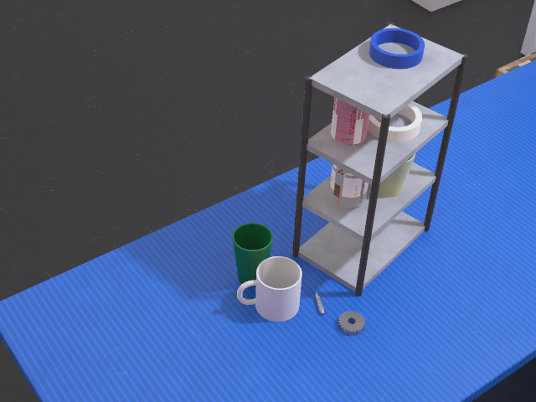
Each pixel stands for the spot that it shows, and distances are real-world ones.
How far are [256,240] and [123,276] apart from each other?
0.263 metres

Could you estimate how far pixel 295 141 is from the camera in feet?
9.907

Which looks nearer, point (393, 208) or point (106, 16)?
point (393, 208)

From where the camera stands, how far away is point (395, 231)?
1.664 m

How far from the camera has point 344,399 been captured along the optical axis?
1.379 metres

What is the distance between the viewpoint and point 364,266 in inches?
58.81

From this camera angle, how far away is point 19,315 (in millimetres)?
1491

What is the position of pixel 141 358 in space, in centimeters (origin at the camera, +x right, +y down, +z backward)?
(-21.9, 27.2, -142.9)

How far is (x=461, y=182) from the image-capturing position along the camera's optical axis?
180.1 centimetres

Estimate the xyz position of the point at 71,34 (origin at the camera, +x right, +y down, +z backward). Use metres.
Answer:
(-0.838, -0.709, -3.516)

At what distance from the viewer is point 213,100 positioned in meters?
3.190

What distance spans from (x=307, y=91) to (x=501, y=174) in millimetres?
663

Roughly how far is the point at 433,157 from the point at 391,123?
1.344 feet

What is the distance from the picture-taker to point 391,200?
1.531 metres

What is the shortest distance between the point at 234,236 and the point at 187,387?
11.36 inches

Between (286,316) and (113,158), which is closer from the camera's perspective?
(286,316)

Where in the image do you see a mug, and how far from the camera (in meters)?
[271, 298], 1.458 meters

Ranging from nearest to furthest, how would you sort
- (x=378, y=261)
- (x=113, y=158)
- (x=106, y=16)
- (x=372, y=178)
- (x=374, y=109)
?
(x=374, y=109), (x=372, y=178), (x=378, y=261), (x=113, y=158), (x=106, y=16)
